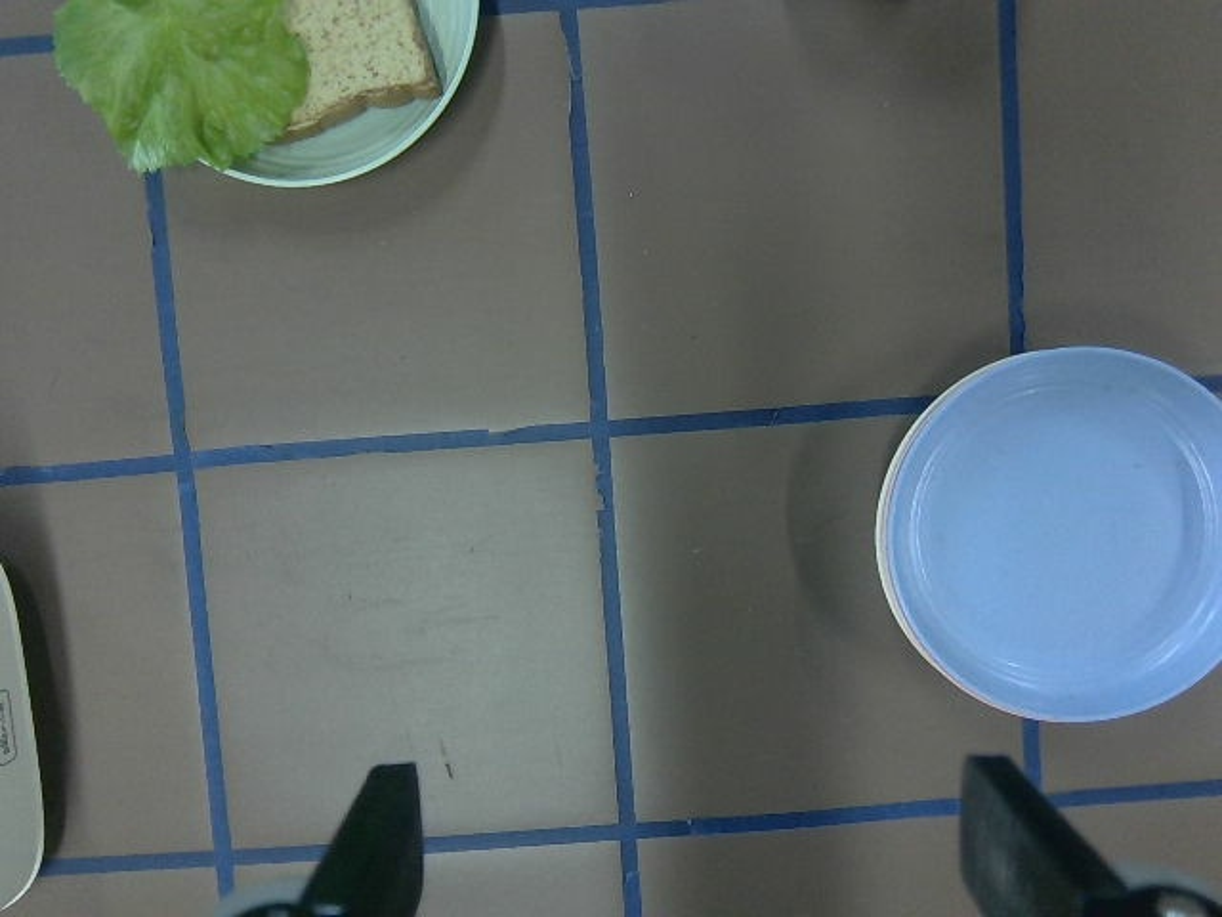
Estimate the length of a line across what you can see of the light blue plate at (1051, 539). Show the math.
Actual span ~ 20.6 cm
Edge pixels: (1049, 350), (1049, 719)
Apparent span = 719 - 350 = 369 px
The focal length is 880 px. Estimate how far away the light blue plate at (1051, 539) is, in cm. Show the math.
Depth = focal length * actual span / apparent span = 880 * 20.6 / 369 = 49.1 cm
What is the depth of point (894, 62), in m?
0.496
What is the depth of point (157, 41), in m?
0.460
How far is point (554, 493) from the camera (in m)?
0.513
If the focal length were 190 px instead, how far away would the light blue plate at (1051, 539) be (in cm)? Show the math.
Depth = focal length * actual span / apparent span = 190 * 20.6 / 369 = 10.6 cm
